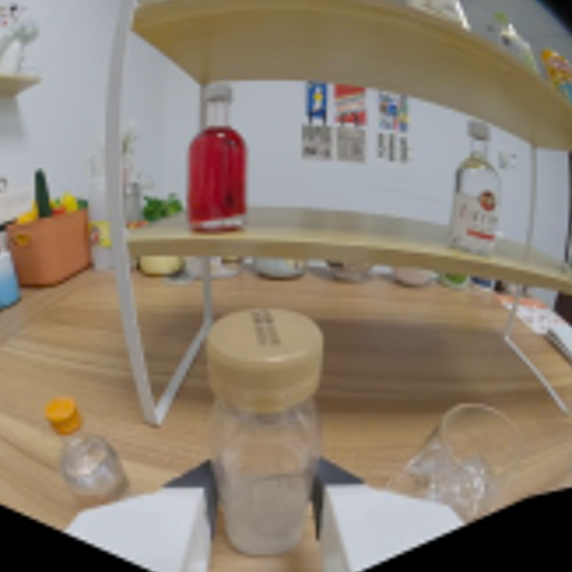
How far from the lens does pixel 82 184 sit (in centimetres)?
104.8

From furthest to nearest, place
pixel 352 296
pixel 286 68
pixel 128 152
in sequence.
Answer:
pixel 128 152 > pixel 352 296 > pixel 286 68

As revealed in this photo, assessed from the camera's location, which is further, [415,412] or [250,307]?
[250,307]

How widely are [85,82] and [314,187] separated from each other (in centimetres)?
147.5

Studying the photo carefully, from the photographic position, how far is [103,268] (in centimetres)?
62.2

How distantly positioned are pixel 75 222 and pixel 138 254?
1.779 feet

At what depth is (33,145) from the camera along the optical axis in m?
0.695

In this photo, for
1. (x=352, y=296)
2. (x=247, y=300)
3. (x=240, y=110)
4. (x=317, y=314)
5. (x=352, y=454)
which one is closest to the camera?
(x=352, y=454)

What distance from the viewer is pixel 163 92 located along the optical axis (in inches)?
65.12

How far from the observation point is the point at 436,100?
0.916 feet

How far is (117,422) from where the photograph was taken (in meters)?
0.220

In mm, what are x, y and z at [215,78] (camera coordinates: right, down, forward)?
(-72, -239, 283)

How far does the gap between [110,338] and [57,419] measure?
0.914ft

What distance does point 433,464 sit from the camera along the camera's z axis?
13.1cm

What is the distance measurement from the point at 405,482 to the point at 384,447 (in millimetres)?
71

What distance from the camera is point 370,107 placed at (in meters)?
1.708

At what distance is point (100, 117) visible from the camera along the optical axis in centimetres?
106.3

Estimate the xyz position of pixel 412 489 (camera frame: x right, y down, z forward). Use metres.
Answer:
(0.078, 0.117, 0.139)

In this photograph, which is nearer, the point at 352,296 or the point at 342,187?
the point at 352,296

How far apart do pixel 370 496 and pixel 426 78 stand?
33.0 cm

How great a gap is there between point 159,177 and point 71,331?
5.734ft

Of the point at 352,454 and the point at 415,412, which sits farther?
the point at 415,412

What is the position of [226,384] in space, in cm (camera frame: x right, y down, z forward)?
(-1.8, 3.0, 8.8)
